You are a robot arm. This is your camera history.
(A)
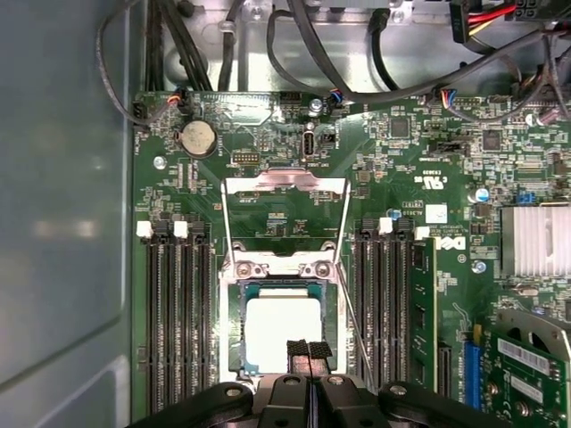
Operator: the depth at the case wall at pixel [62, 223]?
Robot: About 5.7in
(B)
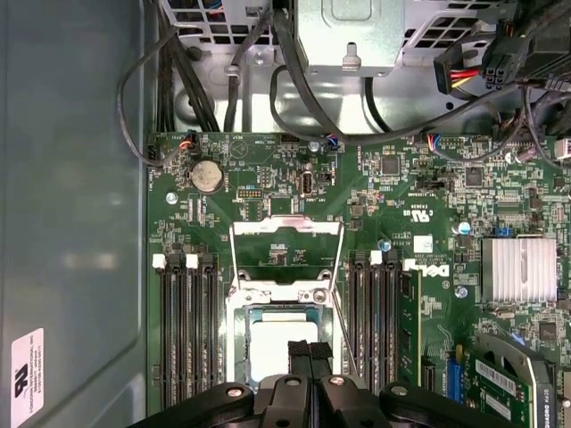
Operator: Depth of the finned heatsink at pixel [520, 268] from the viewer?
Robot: About 9.0in
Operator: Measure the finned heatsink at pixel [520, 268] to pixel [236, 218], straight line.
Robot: About 7.5in
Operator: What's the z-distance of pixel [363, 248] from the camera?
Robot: About 9.4in
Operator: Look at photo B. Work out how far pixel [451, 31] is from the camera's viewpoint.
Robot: About 8.8in
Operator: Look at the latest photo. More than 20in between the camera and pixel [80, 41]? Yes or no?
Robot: No
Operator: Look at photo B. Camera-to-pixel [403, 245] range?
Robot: About 9.4in
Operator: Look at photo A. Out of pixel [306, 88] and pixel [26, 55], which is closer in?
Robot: Pixel [26, 55]
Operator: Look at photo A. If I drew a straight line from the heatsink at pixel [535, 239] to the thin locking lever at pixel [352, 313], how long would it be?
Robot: About 4.6in
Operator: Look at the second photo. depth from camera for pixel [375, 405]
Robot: About 3.7in
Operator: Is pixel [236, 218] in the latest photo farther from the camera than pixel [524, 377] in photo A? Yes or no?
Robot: Yes
